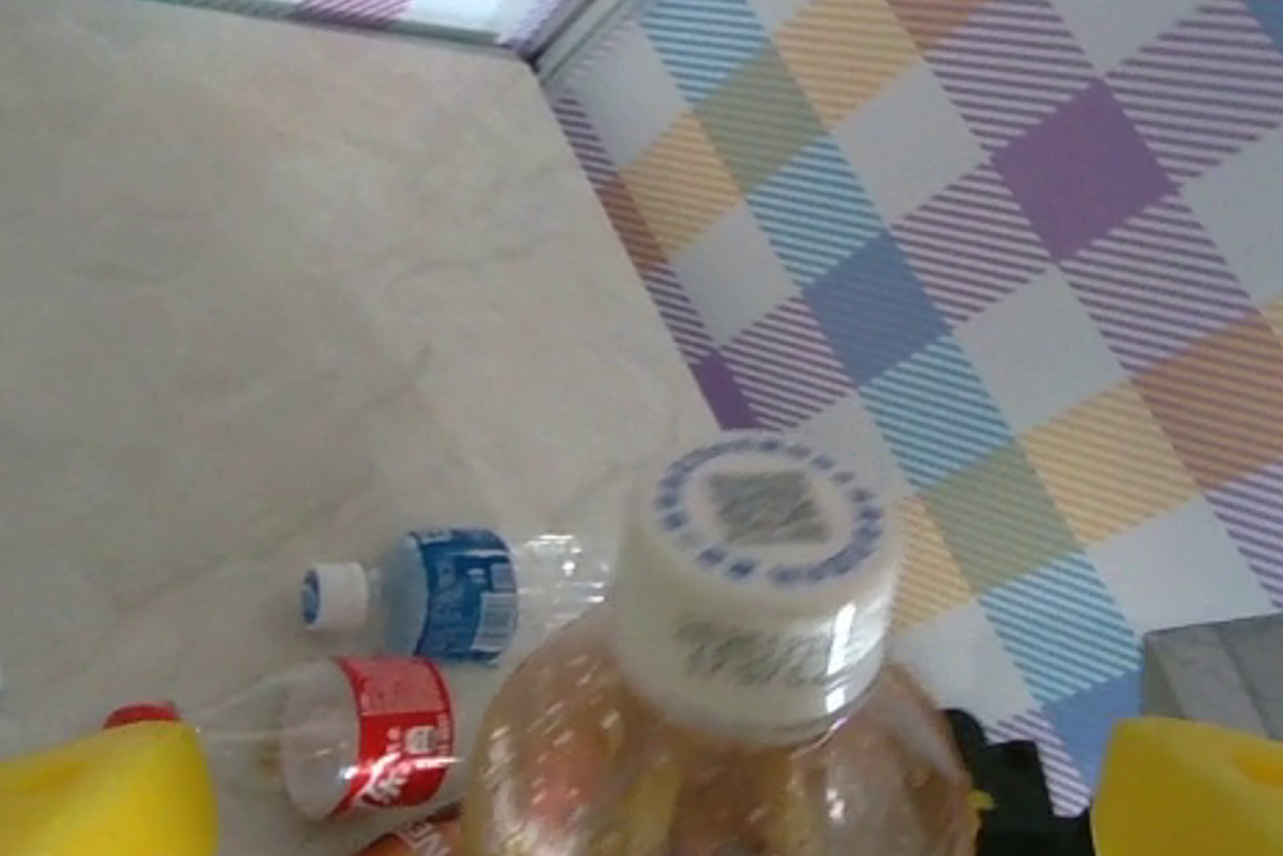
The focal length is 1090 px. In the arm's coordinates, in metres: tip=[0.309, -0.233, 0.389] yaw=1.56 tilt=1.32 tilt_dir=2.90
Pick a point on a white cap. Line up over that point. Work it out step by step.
White cap: pixel (757, 581)
Going straight down, the gripper lands: below the picture
Offset right in the picture ≈ 0.009 m
Offset up in the picture ≈ 0.020 m
Picture right, in the arm's axes = (cos(yaw), sin(yaw)) = (cos(1.56), sin(1.56)) = (0.011, 1.000)
Picture up, in the arm's axes = (-sin(yaw), cos(yaw)) = (-1.000, 0.011)
Move = offset right × picture right + offset up × picture up = 0.009 × (0.011, 1.000) + 0.020 × (-1.000, 0.011) = (-0.020, 0.009) m
Target = tip + move = (0.309, -0.233) + (-0.020, 0.009) = (0.289, -0.224) m
Length of the move = √((-0.020)² + 0.009²) = 0.022 m
Already lined up (within 0.02 m)? 0.022 ≥ 0.02, so no
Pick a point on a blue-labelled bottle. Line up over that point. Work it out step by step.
Blue-labelled bottle: pixel (440, 592)
Going straight down, the gripper lands: below the picture
Offset right in the picture ≈ 0.150 m
Offset up in the picture ≈ 0.230 m
Picture right, in the arm's axes = (cos(yaw), sin(yaw)) = (cos(1.56), sin(1.56)) = (0.011, 1.000)
Picture up, in the arm's axes = (-sin(yaw), cos(yaw)) = (-1.000, 0.011)
Move = offset right × picture right + offset up × picture up = 0.150 × (0.011, 1.000) + 0.230 × (-1.000, 0.011) = (-0.228, 0.153) m
Target = tip + move = (0.309, -0.233) + (-0.228, 0.153) = (0.081, -0.080) m
Length of the move = √((-0.228)² + 0.153²) = 0.275 m
Already lined up (within 0.02 m)? 0.275 ≥ 0.02, so no
